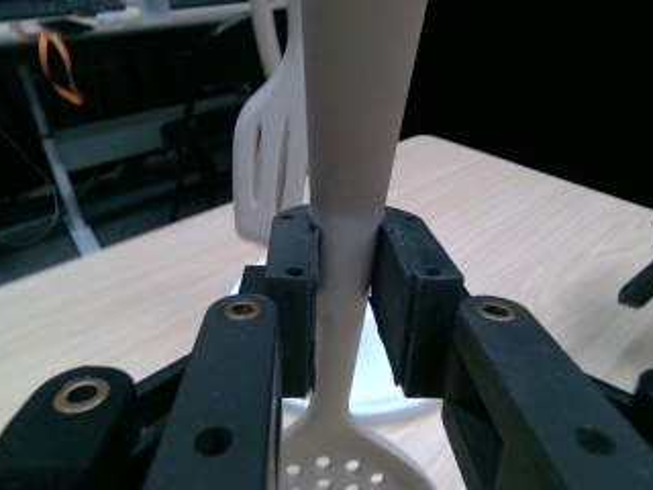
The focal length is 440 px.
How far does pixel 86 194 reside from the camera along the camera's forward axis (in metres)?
1.896

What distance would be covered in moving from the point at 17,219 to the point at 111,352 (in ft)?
5.828

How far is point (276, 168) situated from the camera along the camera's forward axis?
9.83 inches

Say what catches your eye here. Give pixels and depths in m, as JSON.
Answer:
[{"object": "beige slotted spatula", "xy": [270, 162], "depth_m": 0.250}]

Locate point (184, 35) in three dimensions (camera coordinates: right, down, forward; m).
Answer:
(-0.335, -0.494, 1.032)

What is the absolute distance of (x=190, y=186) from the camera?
1.871 metres

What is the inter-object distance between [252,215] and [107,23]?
1.084 meters

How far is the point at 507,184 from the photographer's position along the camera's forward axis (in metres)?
0.598

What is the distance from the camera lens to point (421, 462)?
27.7cm

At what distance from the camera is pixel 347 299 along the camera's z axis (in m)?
0.107

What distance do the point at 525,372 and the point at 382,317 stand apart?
0.040 m

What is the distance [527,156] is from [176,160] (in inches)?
63.45

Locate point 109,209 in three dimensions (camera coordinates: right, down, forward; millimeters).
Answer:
(-908, -149, 1823)

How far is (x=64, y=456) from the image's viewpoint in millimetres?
49

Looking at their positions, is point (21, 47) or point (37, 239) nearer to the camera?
point (21, 47)

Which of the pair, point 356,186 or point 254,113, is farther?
point 254,113

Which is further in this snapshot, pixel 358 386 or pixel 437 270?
pixel 358 386

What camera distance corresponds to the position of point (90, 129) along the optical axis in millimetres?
1532
